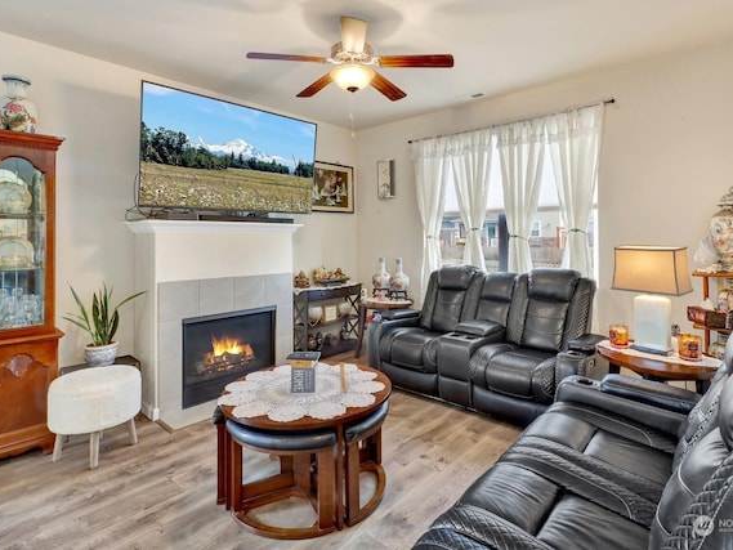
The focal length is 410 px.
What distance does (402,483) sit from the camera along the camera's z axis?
2244mm

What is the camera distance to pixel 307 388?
7.03 feet

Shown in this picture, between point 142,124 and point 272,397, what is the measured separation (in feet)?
7.38

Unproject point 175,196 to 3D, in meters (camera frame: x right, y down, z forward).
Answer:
(-1.47, -0.61, 3.24)

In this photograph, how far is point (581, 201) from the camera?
3.48 meters

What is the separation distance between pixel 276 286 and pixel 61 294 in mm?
1616

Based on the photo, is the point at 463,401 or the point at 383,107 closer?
the point at 463,401

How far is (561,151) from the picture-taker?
11.7 ft

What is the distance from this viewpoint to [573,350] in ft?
8.89

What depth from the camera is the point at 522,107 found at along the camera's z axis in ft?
12.7

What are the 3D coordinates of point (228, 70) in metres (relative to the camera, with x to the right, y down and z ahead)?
(-1.14, -1.70, 3.46)

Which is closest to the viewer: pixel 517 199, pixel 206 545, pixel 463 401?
pixel 206 545

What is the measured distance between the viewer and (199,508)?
2078mm

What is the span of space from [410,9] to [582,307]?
2421 millimetres

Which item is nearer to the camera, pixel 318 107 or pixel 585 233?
pixel 585 233

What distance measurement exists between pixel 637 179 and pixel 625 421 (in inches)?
90.6

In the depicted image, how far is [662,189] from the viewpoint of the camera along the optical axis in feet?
10.4

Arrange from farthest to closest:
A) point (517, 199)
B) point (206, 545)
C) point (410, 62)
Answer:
point (517, 199), point (410, 62), point (206, 545)

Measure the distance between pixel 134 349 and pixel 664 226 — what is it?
442cm

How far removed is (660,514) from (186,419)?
3057 millimetres

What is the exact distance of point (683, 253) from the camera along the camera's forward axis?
95.7 inches

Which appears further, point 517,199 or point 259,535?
point 517,199

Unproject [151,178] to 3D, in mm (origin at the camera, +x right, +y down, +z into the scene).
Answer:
(-1593, -718, 3114)
